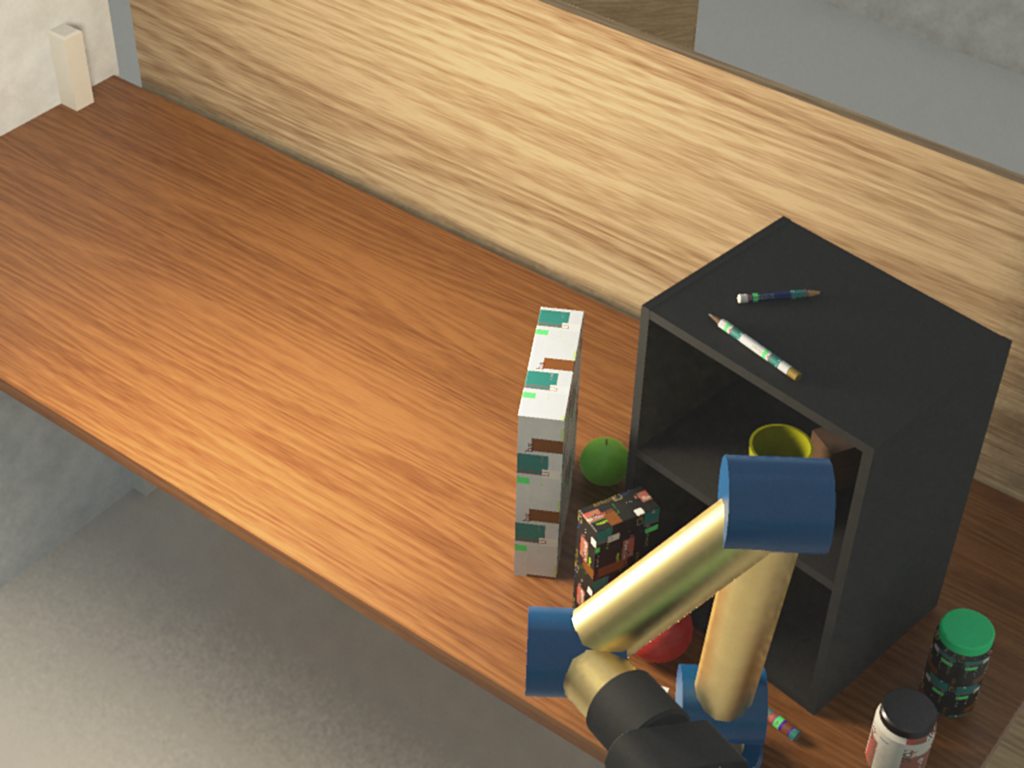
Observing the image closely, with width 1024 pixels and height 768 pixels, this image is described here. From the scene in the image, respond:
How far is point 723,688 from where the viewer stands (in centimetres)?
169.2

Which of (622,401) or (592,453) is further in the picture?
(622,401)

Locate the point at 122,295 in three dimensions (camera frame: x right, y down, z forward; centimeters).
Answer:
(-58.6, -13.3, 248.4)

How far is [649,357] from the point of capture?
1.848 meters

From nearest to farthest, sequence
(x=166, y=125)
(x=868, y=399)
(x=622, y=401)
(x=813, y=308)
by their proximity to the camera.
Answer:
(x=868, y=399) < (x=813, y=308) < (x=622, y=401) < (x=166, y=125)

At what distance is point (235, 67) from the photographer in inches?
112.48

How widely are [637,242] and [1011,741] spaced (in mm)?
968

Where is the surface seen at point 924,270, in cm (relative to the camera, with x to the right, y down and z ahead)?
(54.6, -15.0, 218.4)

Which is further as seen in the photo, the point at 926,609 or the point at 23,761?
the point at 23,761

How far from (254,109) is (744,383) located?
123.0 cm

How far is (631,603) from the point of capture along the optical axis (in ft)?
4.854

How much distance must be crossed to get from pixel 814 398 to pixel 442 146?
110.6 cm

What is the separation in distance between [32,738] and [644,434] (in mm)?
1616

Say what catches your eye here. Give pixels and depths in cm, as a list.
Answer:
- pencil (776, 295): 180.8 cm

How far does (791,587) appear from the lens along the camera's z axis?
2053mm

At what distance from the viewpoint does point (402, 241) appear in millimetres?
2600

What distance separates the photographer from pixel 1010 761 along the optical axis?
8.477ft

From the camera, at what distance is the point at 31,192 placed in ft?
8.794
